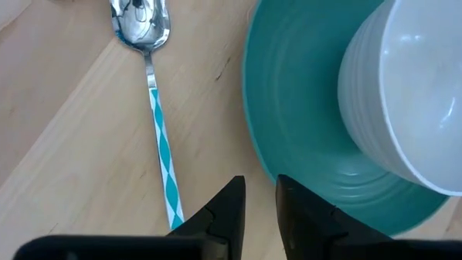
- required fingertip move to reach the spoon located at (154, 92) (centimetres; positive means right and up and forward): [-6, 3, 8]
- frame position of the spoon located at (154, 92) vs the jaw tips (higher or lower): higher
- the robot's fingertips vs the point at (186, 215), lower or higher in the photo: higher
